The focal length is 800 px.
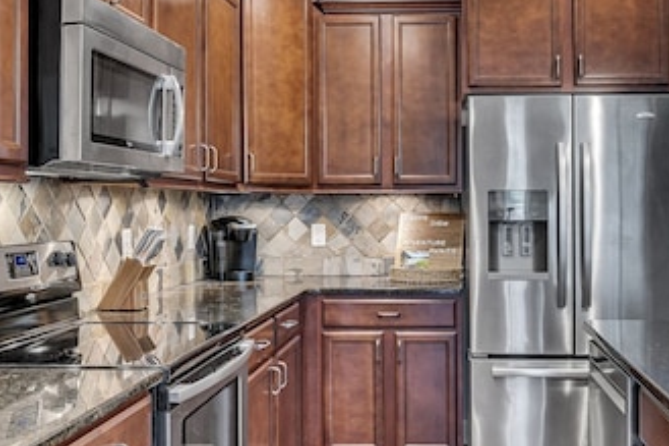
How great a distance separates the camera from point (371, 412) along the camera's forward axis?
3.80m

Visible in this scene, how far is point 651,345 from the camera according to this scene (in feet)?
6.71

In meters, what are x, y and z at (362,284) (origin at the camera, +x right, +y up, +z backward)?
(0.15, -0.31, -4.02)

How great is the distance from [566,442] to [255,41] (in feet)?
7.67

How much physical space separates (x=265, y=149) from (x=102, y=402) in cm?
238

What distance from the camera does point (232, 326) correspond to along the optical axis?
2.53 m

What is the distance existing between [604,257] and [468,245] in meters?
0.60

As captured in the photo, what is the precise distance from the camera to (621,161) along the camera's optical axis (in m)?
3.40

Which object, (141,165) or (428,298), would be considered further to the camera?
(428,298)

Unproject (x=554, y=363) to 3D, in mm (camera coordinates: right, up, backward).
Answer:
(969, -620, -3450)

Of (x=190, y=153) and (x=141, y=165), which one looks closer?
(x=141, y=165)

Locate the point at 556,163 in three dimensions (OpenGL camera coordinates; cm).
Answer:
(98, 26, -345)

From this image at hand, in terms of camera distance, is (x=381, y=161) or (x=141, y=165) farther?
(x=381, y=161)

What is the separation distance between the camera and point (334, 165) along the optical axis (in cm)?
415

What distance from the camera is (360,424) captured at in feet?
12.5

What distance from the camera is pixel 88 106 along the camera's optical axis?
6.70ft

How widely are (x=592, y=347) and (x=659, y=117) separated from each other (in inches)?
55.5

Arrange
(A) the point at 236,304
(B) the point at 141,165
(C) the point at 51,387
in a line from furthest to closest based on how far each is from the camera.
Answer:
(A) the point at 236,304, (B) the point at 141,165, (C) the point at 51,387

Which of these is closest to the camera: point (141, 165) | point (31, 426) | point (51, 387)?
point (31, 426)

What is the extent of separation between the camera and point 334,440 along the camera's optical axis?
383cm

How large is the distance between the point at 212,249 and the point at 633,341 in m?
2.54

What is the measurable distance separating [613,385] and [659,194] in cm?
152

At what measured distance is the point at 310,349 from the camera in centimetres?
382
